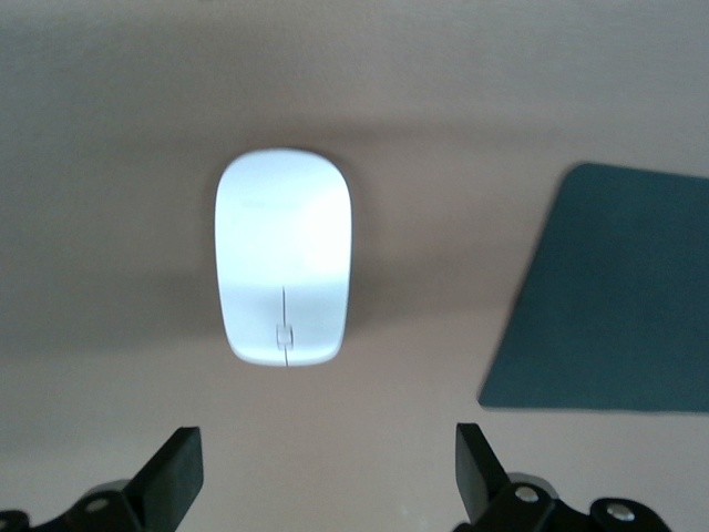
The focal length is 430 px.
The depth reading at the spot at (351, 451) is 289 mm.
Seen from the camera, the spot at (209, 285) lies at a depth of 218 mm.
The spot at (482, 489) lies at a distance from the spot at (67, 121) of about 202 mm.
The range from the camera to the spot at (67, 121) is 173 mm.
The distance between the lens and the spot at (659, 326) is 259 mm.
